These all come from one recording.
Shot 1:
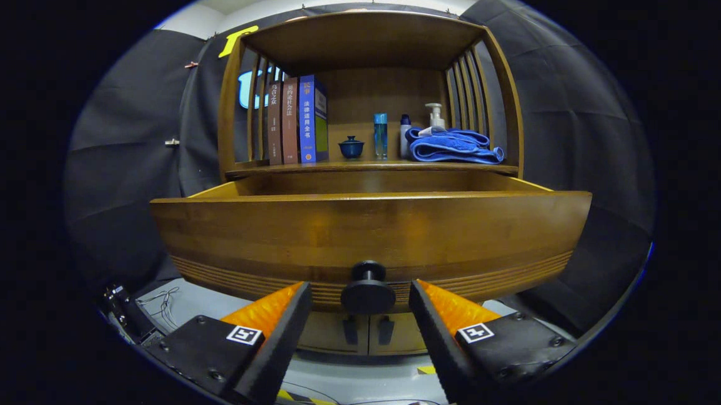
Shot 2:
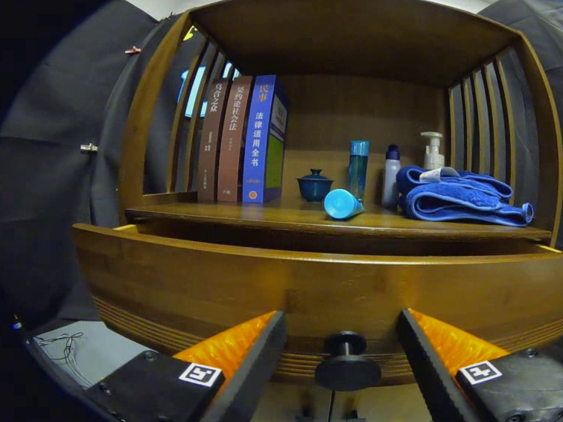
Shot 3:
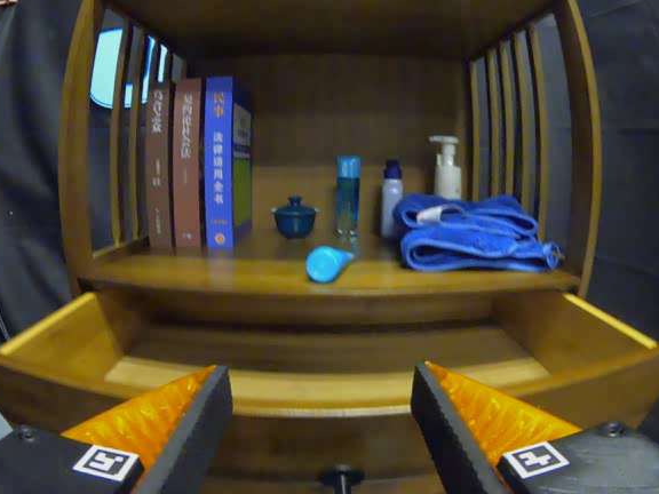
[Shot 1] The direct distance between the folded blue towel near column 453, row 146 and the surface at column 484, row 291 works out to 11.2 in.
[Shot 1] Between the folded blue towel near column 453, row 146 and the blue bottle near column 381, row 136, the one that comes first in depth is the folded blue towel.
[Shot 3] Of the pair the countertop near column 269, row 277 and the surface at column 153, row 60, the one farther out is the surface at column 153, row 60.
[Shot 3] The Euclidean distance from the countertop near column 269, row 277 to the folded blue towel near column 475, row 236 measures 8.9 in.
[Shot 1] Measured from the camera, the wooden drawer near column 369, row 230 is 6.0 in away.
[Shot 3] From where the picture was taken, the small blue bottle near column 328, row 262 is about 15.1 in away.
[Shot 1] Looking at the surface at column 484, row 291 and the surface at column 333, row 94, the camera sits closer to the surface at column 484, row 291.
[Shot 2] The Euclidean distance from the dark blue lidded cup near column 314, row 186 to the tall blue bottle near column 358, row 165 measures 3.9 in.
